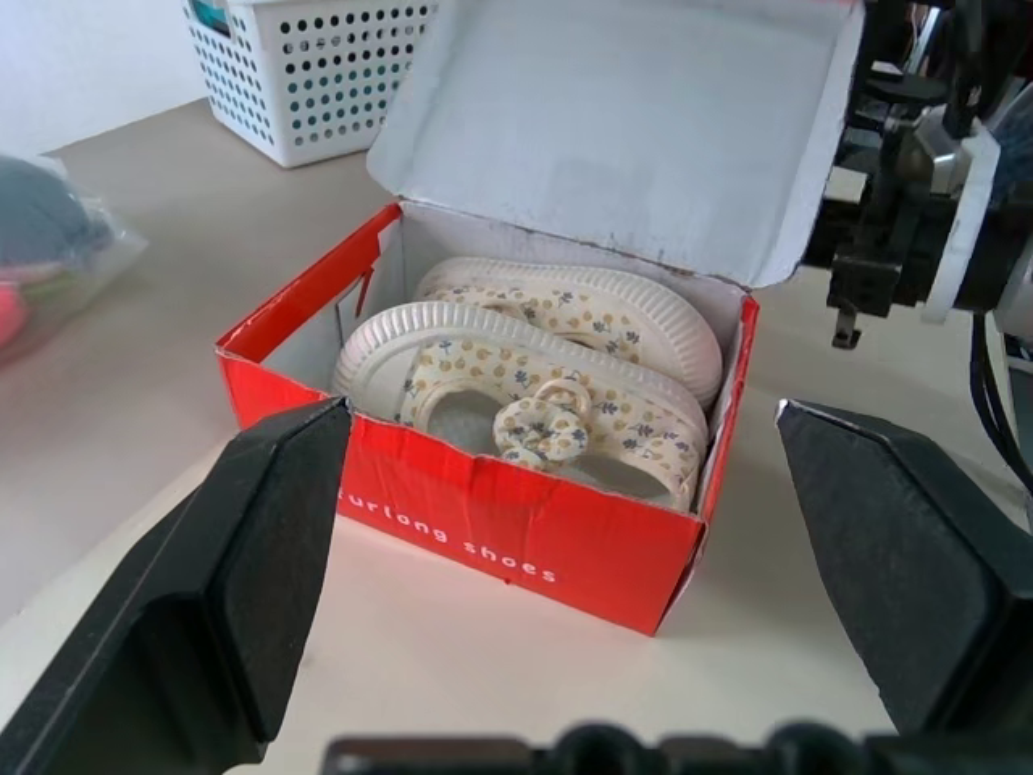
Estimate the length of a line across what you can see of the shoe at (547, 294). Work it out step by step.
Actual size ≈ 14.7 cm
Opposite edges: (451, 259), (722, 360)
Size in the image = √((722 - 451)² + (360 - 259)²) = 289 px
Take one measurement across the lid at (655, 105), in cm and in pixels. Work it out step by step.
Actual size ≈ 21.6 cm
Opposite edges: (420, 45), (833, 151)
Size in the image = √((833 - 420)² + (151 - 45)²) = 426 px
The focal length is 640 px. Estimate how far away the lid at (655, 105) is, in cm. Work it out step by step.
Depth = focal length × actual size / size in the image = 640 × 21.6 / 426 = 32.5 cm
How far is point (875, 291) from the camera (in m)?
0.260
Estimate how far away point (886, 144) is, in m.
0.253
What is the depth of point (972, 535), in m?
0.063
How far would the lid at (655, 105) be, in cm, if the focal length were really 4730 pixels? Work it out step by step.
Depth = focal length × actual size / size in the image = 4730 × 21.6 / 426 = 239.8 cm
